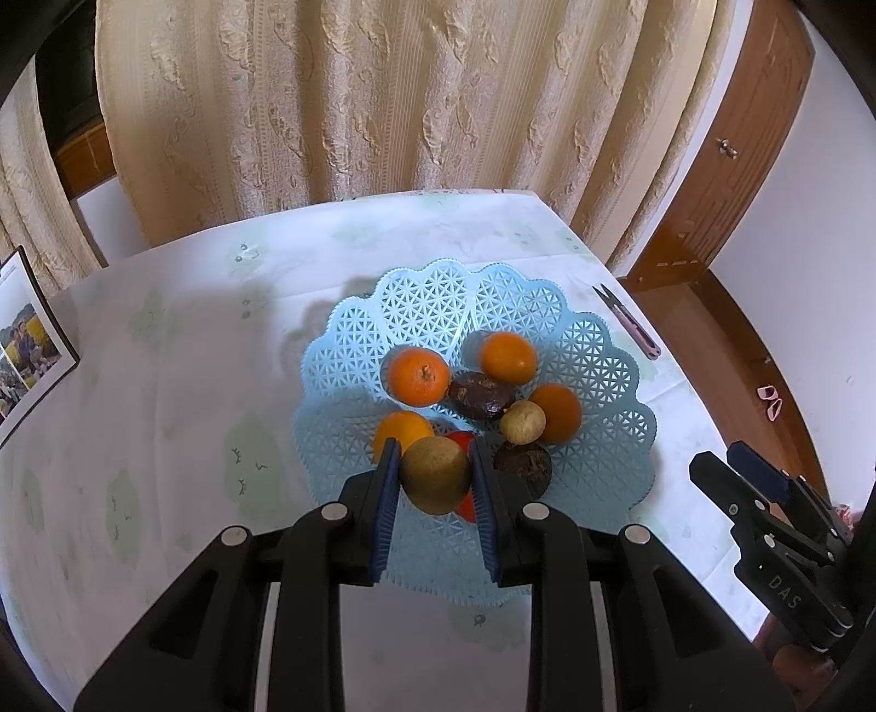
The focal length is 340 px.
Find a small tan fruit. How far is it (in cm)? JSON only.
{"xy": [524, 421], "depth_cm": 18.9}
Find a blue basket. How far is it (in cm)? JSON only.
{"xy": [620, 449], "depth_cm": 19.1}
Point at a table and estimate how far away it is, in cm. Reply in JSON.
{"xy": [164, 383], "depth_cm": 20.6}
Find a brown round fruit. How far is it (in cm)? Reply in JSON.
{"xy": [434, 474], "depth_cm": 10.8}
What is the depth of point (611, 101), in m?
0.452
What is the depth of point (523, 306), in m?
0.247
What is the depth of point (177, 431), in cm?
18.9
